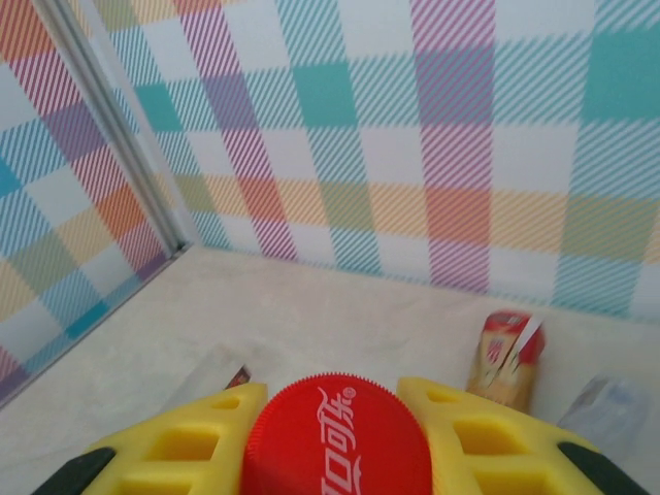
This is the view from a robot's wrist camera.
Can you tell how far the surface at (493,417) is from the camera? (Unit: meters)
0.069 meters

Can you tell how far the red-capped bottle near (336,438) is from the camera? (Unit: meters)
0.065 meters

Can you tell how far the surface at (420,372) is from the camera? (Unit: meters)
0.515 meters

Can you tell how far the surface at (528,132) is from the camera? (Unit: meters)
0.458 meters

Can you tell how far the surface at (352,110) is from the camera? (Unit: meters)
0.547 meters

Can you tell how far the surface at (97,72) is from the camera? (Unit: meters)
0.728 meters

